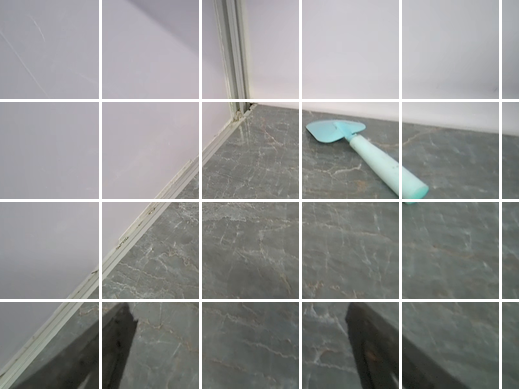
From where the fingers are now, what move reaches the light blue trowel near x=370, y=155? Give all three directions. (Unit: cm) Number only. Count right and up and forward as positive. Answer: +16.9, +0.2, +20.2
